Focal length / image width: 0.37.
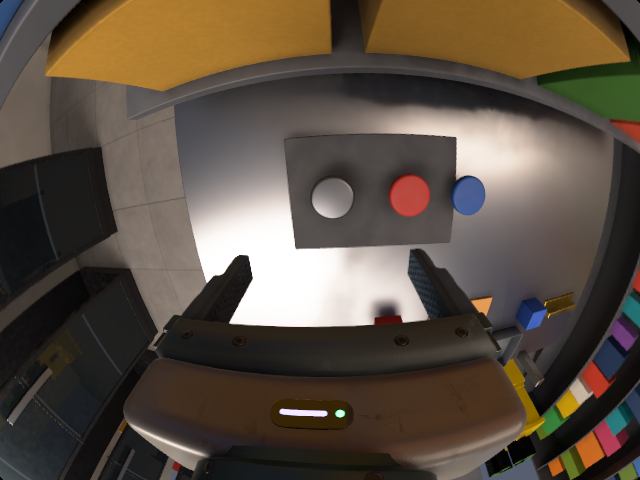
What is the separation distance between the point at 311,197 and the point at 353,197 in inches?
2.05

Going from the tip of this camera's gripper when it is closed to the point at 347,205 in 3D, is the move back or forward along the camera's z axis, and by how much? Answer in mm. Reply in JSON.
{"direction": "forward", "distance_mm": 132}

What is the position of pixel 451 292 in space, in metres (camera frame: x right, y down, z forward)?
(0.064, 0.026, 0.103)

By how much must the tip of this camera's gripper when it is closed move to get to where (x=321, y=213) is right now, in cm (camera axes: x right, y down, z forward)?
(-0.4, -5.1, 13.8)

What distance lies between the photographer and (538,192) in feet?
0.99

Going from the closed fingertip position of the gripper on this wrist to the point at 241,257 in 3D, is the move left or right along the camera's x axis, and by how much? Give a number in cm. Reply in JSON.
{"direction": "left", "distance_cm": 6.0}

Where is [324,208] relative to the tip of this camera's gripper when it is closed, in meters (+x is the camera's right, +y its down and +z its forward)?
(0.000, -0.057, 0.135)

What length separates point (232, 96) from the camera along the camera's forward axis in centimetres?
28.5

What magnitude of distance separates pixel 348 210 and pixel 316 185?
51 mm

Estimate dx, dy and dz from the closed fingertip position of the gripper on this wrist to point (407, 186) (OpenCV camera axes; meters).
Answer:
(0.103, -0.084, 0.118)

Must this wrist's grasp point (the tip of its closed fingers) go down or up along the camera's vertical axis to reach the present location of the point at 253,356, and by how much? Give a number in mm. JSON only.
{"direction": "down", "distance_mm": 17}

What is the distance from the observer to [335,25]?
162mm

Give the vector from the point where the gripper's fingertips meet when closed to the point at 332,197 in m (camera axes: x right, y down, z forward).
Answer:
(0.009, -0.070, 0.129)

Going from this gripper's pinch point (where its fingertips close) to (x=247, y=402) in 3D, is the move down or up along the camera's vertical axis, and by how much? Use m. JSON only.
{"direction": "down", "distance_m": 0.022}

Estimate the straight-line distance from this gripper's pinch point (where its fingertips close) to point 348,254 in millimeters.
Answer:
208

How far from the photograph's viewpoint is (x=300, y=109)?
0.955ft

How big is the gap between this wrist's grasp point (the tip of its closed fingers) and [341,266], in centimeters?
21.6

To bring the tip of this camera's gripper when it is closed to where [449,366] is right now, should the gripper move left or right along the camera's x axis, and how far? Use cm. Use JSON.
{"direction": "right", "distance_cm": 3.0}

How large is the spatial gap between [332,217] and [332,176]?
5.2 centimetres

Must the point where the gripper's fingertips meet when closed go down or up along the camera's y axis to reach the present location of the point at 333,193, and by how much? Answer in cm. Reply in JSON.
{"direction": "up", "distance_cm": 7.4}
